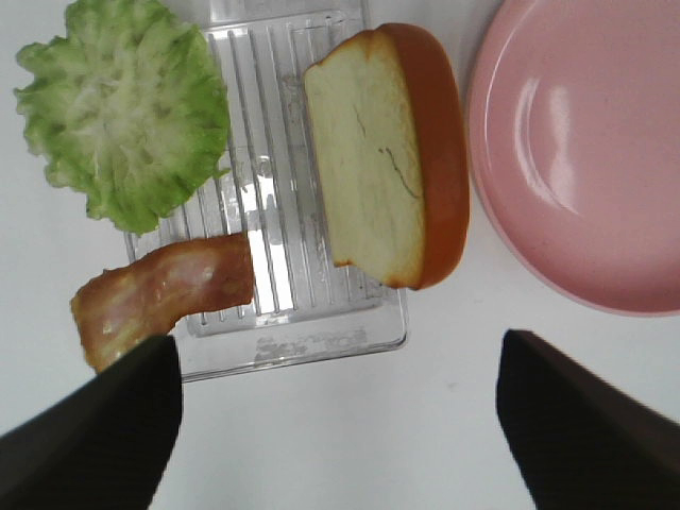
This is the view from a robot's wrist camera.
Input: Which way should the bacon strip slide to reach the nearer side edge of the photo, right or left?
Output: left
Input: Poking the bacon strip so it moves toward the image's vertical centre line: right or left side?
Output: left
